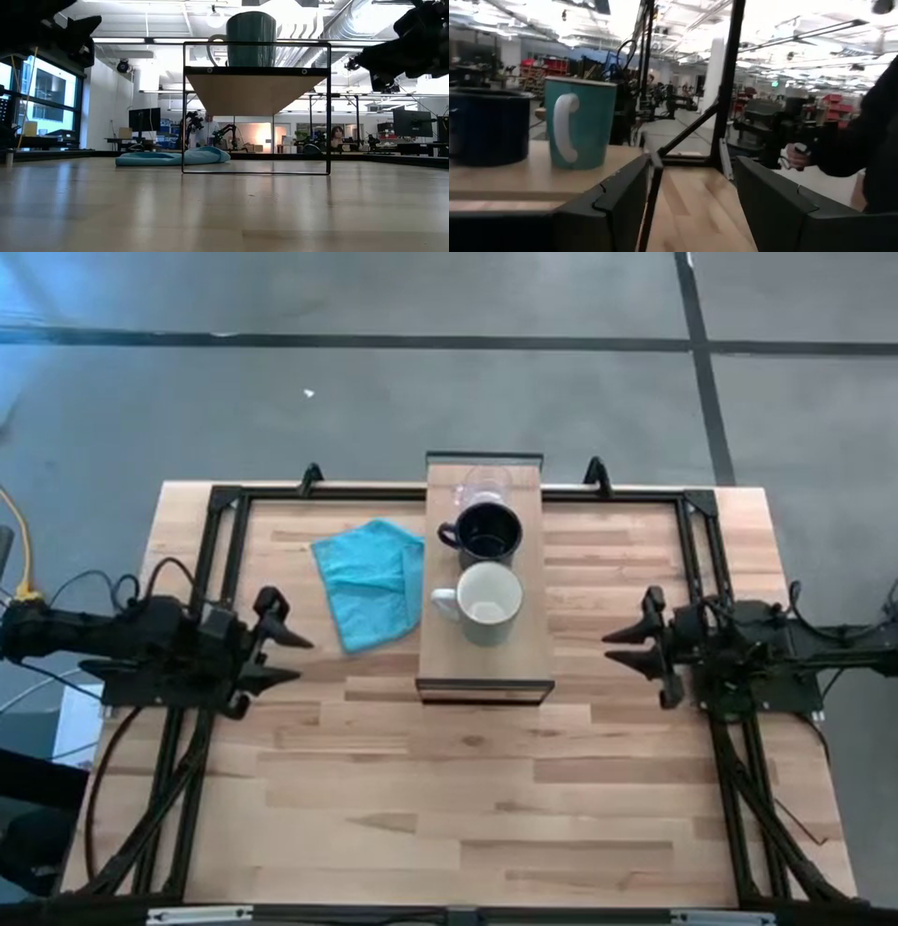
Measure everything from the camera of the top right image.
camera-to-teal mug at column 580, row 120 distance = 11.3 inches.
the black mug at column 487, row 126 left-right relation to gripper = Left.
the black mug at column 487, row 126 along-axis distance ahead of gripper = 6.1 inches.
